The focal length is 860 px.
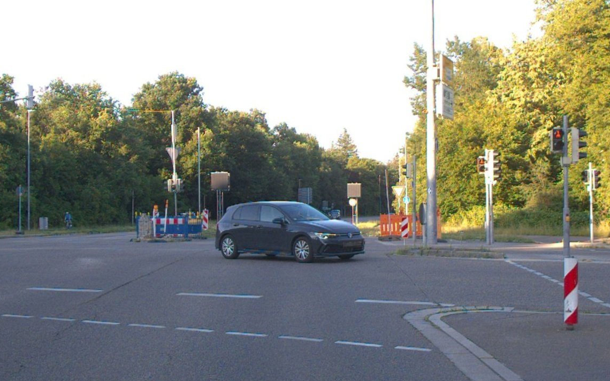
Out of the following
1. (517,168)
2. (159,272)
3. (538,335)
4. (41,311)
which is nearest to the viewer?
(538,335)

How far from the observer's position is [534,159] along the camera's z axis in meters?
63.4

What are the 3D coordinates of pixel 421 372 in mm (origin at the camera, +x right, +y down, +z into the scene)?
(1054, 1572, 7798)

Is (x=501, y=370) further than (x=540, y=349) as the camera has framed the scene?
No

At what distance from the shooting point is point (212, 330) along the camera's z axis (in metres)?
10.2

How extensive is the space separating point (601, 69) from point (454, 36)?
26497 millimetres

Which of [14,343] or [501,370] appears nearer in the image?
[501,370]

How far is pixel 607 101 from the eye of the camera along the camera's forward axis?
51.8m

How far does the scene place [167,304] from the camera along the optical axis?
507 inches

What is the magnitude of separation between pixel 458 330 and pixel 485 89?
6690cm

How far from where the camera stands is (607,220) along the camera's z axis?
45.6 meters

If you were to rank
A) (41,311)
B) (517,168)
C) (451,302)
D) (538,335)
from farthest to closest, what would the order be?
(517,168) → (451,302) → (41,311) → (538,335)

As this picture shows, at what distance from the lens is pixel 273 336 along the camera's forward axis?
9901 millimetres

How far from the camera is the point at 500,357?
8599 mm

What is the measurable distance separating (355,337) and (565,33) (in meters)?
47.7

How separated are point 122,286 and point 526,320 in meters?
7.82

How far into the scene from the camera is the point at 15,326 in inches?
419

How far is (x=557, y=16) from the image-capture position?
2604 inches

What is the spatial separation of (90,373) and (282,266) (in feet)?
39.2

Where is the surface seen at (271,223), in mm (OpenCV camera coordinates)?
(-845, 792, 21567)

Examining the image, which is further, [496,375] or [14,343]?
[14,343]

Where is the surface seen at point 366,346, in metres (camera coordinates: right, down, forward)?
(0.64, 1.56, 9.04)

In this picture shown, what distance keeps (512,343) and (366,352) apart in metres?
1.74
